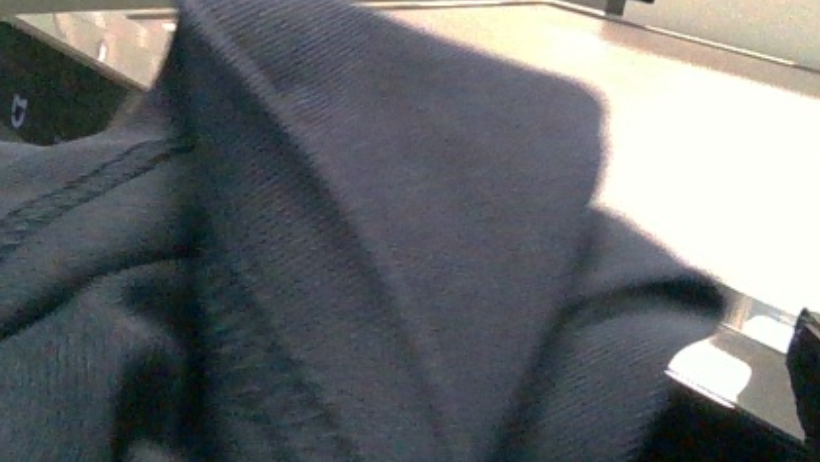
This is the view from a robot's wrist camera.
Q1. The garment at (304,342) sideways from the fingers: how far, in millimeters?
A1. left by 15 millimetres

Q2. How much distance separates the camera from the garment at (304,342)?
[A] 23 millimetres
[B] 79 millimetres
[C] 34 millimetres
[D] 52 millimetres
A2. [B]

